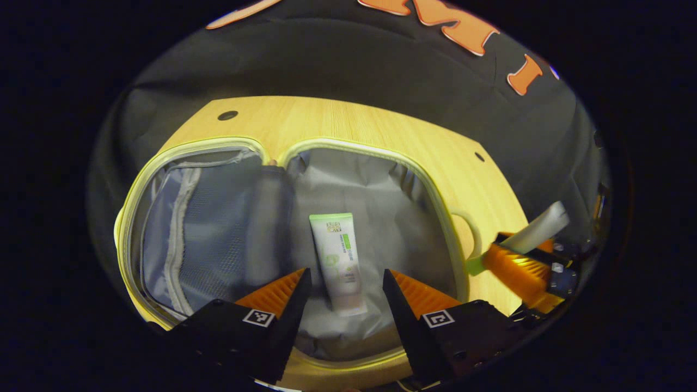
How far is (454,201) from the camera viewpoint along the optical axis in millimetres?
348

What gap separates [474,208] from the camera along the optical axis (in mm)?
356

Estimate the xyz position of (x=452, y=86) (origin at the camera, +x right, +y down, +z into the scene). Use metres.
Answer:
(0.334, -0.413, 0.367)

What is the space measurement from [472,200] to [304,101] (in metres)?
0.562

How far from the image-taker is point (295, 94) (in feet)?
1.405

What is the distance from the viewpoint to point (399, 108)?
0.495 metres

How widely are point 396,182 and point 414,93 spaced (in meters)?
0.403

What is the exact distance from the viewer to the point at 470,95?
38.2cm

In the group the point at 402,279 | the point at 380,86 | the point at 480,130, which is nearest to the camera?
the point at 402,279

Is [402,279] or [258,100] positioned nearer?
[402,279]

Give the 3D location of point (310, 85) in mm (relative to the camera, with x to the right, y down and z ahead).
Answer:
(-112, -383, 401)

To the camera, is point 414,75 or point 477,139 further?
point 477,139

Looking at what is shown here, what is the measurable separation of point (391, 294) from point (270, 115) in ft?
1.531

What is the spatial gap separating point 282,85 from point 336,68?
0.554 feet

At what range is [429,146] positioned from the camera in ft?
1.466

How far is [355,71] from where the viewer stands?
1.177ft

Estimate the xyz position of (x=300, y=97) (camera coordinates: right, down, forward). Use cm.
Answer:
(-14.6, -35.8, 43.6)

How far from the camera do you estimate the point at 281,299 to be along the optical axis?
89 mm

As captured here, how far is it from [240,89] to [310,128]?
12.78 inches

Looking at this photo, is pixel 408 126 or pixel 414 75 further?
pixel 408 126

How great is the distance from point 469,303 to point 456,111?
68.2cm

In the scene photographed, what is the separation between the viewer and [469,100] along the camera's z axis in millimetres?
409

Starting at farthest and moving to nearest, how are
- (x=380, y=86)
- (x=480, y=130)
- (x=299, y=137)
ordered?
(x=480, y=130) → (x=380, y=86) → (x=299, y=137)
